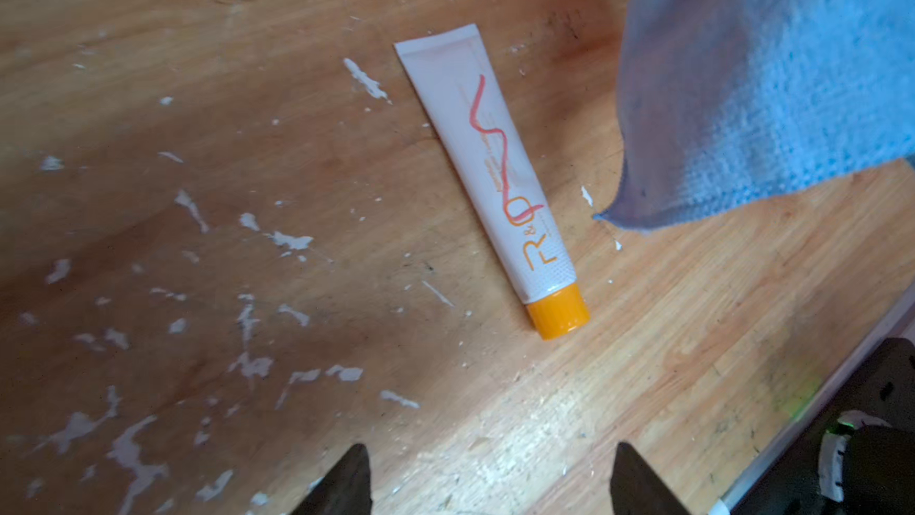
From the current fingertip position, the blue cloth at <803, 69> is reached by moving 83 millimeters right, 89 millimeters up and 41 millimeters forward.
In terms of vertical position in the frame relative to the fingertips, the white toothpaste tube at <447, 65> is further up.
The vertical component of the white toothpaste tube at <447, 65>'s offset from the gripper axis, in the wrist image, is 92 millimeters up.
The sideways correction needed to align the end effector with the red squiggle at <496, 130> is 5 millimeters right.
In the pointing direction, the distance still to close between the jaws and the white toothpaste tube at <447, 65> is 160 millimeters.
